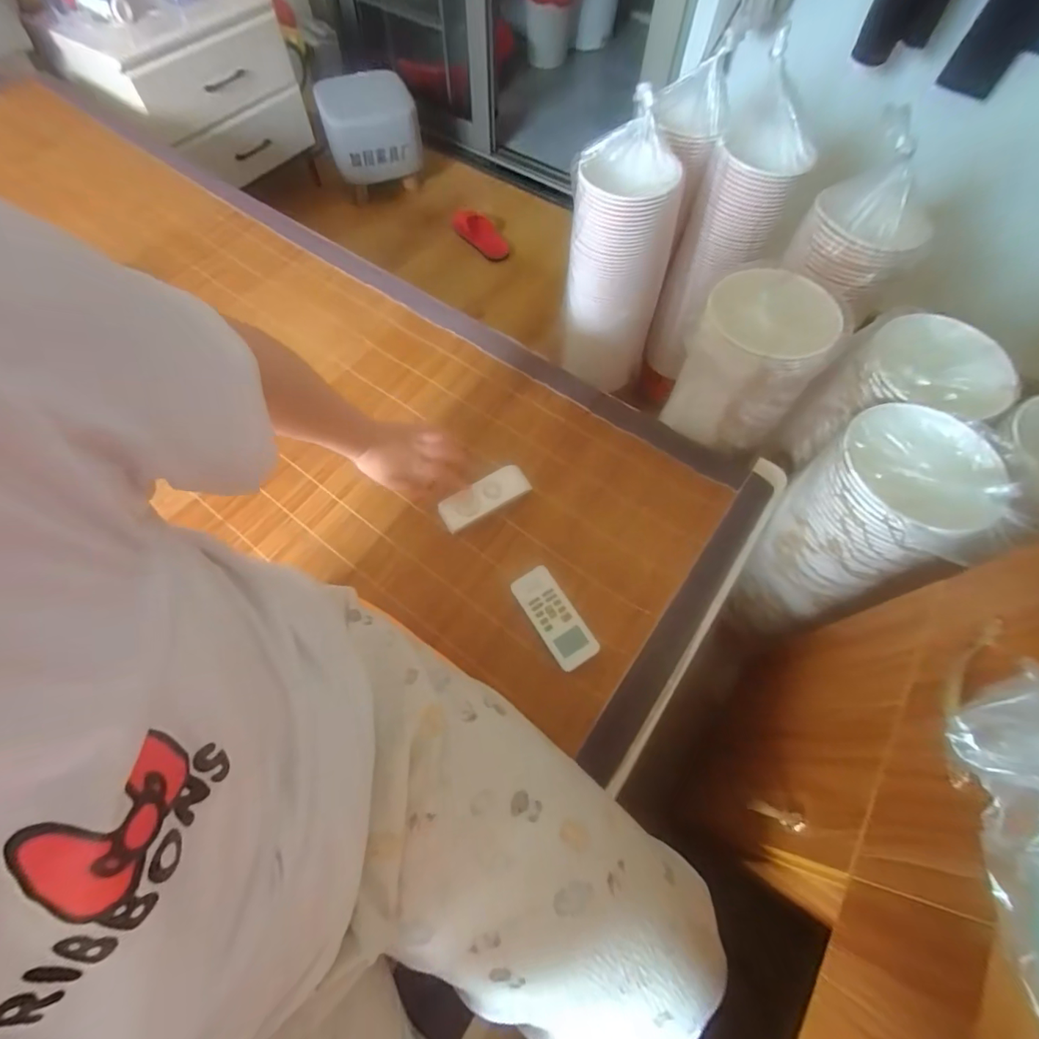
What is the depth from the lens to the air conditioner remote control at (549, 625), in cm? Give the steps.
Opposite edges: (525, 573), (584, 663)
Actual span parallel to the image plane: about 13.6 cm
Span in the image = sqrt((584 - 525)^2 + (663 - 573)^2) = 108 px
Focal length: about 470 px
Distance from the camera = focal length * actual span / span in the image = 470 * 13.6 / 108 = 59.2 cm
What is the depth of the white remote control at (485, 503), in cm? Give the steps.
Opposite edges: (442, 520), (524, 474)
Actual span parallel to the image plane: about 13.3 cm
Span in the image = sqrt((524 - 442)^2 + (520 - 474)^2) = 94 px
Distance from the camera = focal length * actual span / span in the image = 470 * 13.3 / 94 = 66.5 cm
